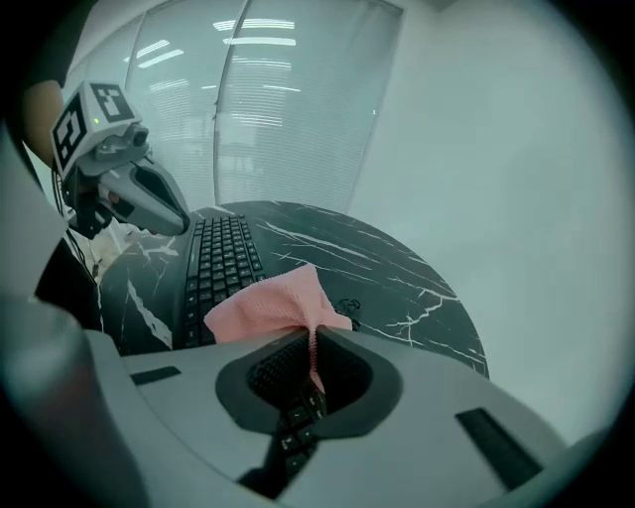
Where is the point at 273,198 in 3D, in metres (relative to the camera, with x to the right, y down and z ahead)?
(-0.347, -0.422, 1.120)

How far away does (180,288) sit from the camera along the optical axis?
0.163 metres

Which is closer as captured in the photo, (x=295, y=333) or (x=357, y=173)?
(x=295, y=333)

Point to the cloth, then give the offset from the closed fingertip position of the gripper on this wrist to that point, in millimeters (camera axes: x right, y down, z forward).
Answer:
(273, 303), offset (-28, -13, 6)

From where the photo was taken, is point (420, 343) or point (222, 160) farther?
point (222, 160)

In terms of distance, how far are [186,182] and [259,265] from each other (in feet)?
4.368

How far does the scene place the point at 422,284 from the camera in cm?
31.7

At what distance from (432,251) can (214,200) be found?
4.863 feet

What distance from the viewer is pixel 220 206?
404 mm

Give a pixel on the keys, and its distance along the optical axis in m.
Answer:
(218, 263), 0.207 m

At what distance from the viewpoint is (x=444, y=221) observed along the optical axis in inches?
20.14

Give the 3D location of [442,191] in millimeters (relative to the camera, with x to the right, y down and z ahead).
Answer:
(544, -264, 516)

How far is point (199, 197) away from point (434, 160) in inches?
62.67

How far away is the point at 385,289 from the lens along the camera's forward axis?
27.6 cm

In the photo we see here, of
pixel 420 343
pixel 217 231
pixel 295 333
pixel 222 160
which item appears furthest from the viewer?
pixel 222 160

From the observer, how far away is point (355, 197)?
1130 mm

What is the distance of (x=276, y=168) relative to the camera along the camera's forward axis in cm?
97.8

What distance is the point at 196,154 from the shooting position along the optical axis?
0.812 meters

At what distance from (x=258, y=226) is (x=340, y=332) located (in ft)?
1.093
